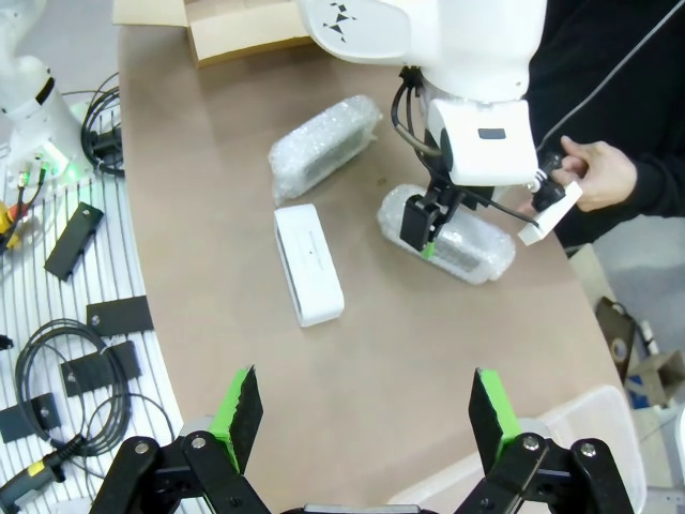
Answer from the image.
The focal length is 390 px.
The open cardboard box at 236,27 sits 497 mm from the camera.
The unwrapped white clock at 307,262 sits 420 mm from the camera.
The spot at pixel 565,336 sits 503 mm from the camera.
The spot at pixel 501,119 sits 256 mm from the camera.
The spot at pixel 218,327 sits 453 mm from the camera.
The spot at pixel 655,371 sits 1262 mm from the camera.
